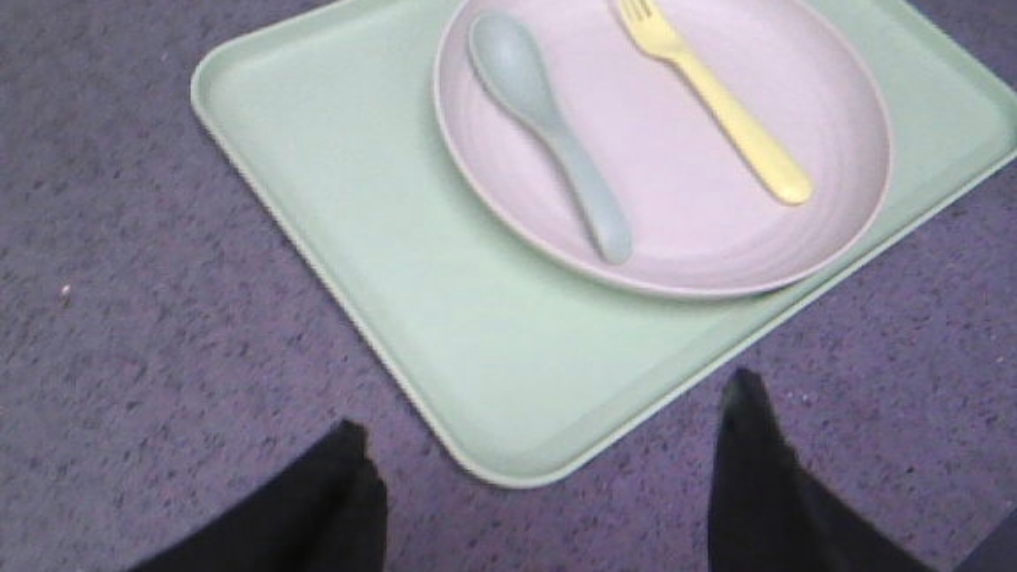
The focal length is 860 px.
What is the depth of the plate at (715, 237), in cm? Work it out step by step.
Actual size ≈ 22.2 cm
Edge pixels: (435, 63), (889, 176)
Size in pixels = √((889 - 435)² + (176 - 63)²) = 468 px
Depth = focal length × actual size / size in pixels = 860 × 22.2 / 468 = 40.8 cm
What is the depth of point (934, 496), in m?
0.367
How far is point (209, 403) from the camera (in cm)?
34.3
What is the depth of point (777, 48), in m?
0.474
